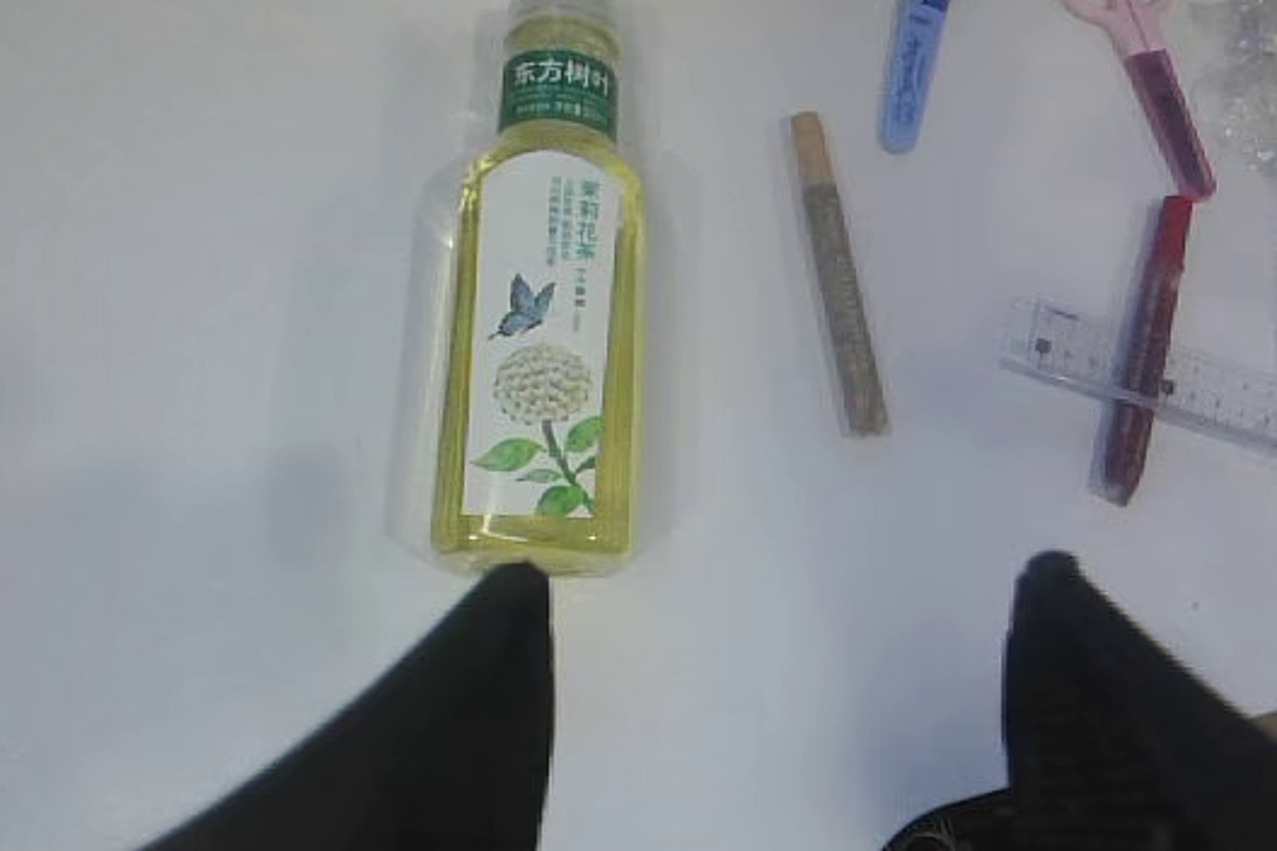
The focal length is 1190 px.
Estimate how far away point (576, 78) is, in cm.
40.3
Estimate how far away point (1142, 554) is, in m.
0.434
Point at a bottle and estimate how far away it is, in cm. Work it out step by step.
Location: (542, 407)
Edges: (455, 268), (641, 282)
Span in the image = √((641 - 455)² + (282 - 268)²) = 187 px
Physical span ≈ 5.8 cm
Depth = focal length × physical span / span in the image = 1190 × 5.8 / 187 = 36.9 cm
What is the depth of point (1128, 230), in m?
0.480
